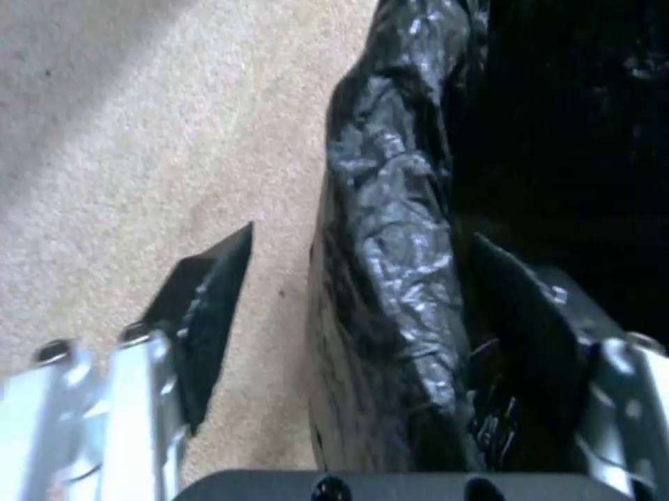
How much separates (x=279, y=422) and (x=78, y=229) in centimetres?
22.1

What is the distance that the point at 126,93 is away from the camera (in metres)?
0.342

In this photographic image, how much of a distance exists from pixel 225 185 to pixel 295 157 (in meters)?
0.078

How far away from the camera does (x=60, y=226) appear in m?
0.296

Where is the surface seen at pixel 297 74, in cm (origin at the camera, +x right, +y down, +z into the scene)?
(-4.4, -15.7, 40.3)

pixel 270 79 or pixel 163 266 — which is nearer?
pixel 163 266

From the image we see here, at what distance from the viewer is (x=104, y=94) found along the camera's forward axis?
1.101 ft

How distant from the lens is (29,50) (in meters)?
0.328

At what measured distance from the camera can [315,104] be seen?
39.8 centimetres

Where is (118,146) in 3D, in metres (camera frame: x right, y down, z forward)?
(-0.209, -0.076, 0.326)

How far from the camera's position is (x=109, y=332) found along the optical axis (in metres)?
0.290

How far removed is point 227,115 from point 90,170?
135 millimetres

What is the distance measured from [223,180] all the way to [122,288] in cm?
11.8

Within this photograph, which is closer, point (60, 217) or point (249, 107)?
point (60, 217)

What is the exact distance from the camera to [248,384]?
0.306m

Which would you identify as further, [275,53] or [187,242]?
[275,53]

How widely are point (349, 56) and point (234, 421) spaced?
34.1 cm

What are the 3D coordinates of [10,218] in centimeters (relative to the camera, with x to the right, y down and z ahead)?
(-27.7, -2.1, 28.8)

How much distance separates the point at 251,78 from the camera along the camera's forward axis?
1.268 feet

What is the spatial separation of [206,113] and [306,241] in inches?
5.85

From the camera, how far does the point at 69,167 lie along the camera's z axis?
0.310 meters
